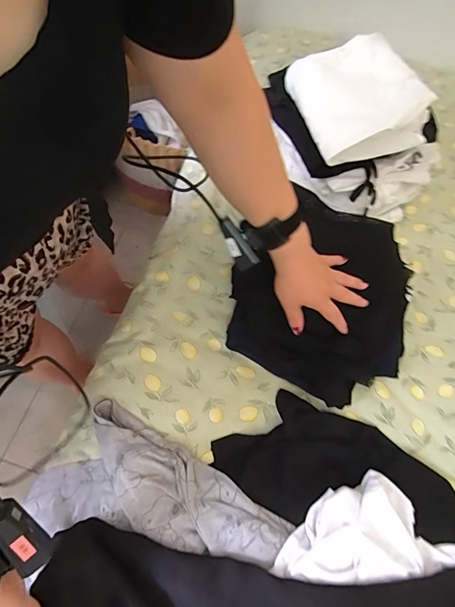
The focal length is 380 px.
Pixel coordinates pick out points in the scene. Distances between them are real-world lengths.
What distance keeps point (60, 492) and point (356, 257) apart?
1.804 feet

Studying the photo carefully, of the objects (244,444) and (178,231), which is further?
(178,231)

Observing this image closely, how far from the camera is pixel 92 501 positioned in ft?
1.665

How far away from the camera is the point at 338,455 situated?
54.5 cm

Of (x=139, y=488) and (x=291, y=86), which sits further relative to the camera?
(x=291, y=86)

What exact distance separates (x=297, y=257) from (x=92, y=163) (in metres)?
0.269

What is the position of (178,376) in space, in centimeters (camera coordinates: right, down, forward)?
(-7.5, 11.2, 58.6)

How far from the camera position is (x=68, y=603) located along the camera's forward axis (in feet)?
1.438

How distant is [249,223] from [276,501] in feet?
1.183

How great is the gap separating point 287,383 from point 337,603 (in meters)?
0.269

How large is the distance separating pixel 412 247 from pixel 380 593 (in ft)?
1.786

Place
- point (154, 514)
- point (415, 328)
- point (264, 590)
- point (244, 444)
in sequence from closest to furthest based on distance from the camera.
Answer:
point (264, 590), point (154, 514), point (244, 444), point (415, 328)

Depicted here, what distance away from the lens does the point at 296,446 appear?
1.790 ft

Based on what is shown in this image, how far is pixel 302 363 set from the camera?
1.854ft

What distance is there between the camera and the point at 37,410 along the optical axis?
1.040 meters

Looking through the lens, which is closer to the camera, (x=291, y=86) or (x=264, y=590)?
(x=264, y=590)

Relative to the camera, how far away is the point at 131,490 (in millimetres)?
505

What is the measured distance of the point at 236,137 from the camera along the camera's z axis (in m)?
0.361

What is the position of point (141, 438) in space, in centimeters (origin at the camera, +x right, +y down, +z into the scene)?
(-12.0, 18.9, 53.6)

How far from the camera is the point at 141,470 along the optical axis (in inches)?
20.09

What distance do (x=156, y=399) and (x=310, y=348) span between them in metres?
0.238

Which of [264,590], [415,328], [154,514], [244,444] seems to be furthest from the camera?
[415,328]

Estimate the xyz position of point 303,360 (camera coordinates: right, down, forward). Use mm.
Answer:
(112, 84, 562)
